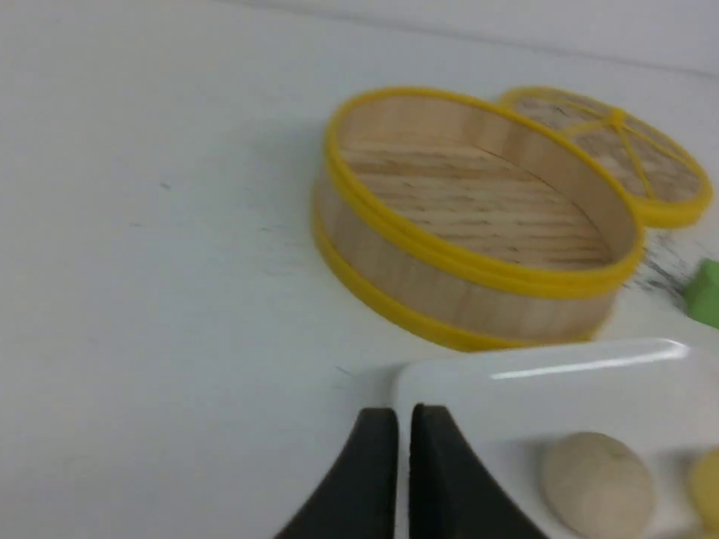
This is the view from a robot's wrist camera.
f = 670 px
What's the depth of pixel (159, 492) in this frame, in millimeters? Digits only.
297
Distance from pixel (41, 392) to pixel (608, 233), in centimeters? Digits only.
38.3
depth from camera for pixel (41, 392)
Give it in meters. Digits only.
0.321
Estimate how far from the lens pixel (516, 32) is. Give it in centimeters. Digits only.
87.2
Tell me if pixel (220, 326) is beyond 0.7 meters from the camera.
no
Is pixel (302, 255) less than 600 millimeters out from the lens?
yes
